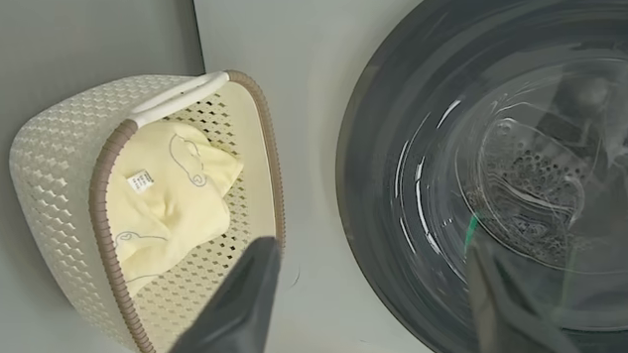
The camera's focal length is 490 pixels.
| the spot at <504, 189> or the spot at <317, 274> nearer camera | spot at <504, 189> |
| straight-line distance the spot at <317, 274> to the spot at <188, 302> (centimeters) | 15 |
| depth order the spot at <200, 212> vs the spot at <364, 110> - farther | spot at <200, 212> |
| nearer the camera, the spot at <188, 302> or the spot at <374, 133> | spot at <374, 133> |
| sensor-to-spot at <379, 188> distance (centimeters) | 52 |
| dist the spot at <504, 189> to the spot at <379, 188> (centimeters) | 14 |
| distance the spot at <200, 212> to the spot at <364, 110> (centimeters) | 22 |
